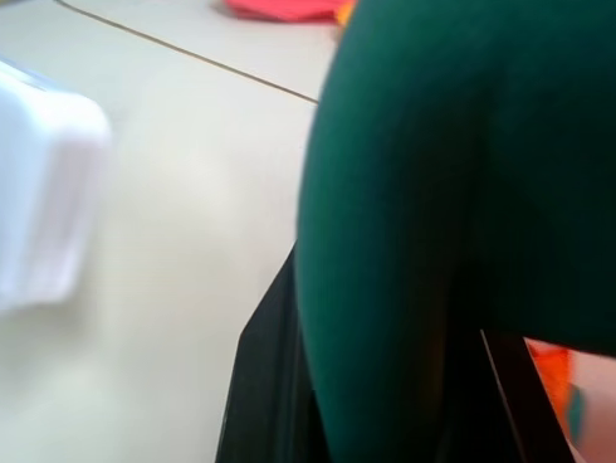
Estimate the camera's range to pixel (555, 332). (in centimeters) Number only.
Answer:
6.4
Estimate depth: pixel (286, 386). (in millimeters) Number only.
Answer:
59
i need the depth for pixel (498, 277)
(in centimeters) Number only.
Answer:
6.1
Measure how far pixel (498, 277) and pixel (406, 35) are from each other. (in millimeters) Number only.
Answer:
31
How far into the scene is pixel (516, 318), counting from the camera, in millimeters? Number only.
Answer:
64
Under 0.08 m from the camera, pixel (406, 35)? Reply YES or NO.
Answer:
YES.
